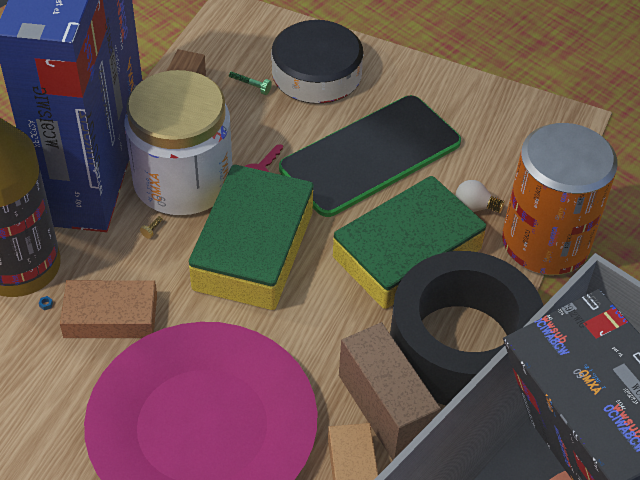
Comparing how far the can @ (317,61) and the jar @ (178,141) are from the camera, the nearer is the jar.
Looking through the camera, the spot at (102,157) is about 93 cm away.
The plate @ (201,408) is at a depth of 87 cm.
